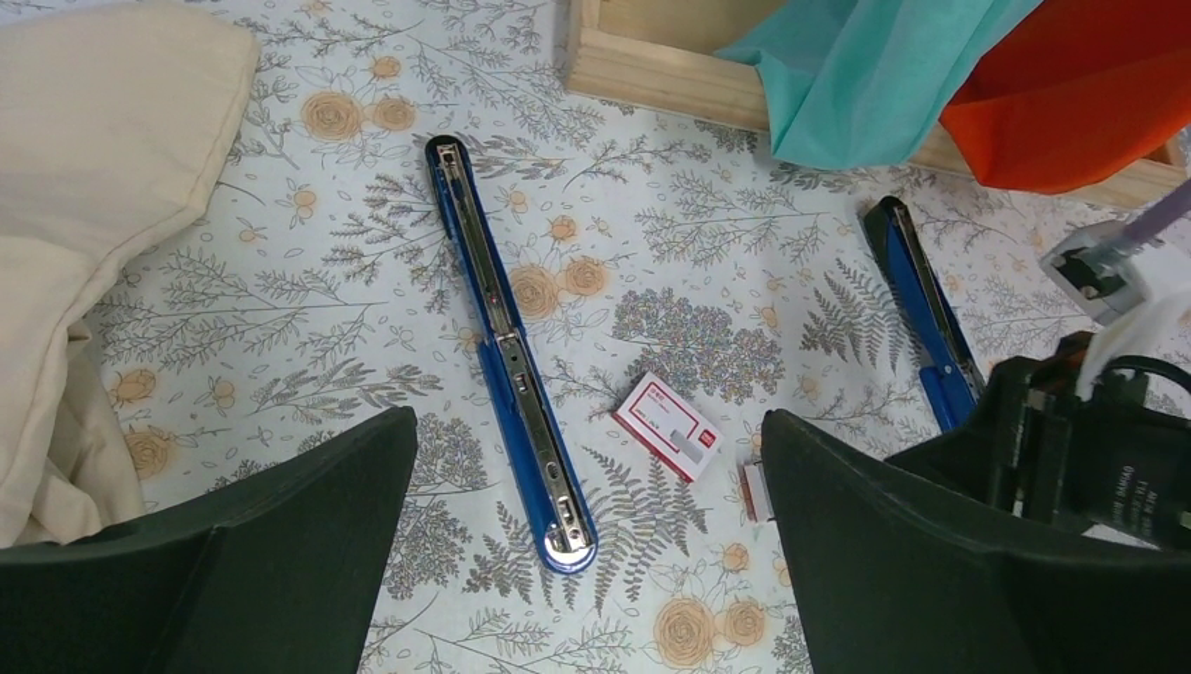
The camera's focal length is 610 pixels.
At full length, the box at pixel (655, 414) measures close to 0.068 meters.
The box at pixel (655, 414) is at a depth of 0.393 meters.
The blue stapler at pixel (952, 382) and the cloth at pixel (125, 76) are 0.593 meters apart.
The physical width of the box at pixel (655, 414) comes out to 0.040 meters.
